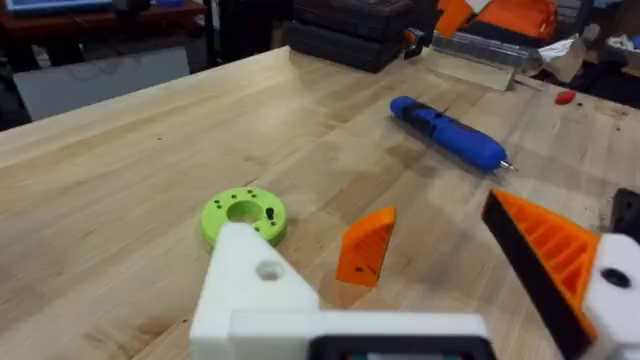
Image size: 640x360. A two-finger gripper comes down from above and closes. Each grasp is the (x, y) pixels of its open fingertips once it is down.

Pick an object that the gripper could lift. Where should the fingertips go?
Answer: [[346, 220], [388, 255]]

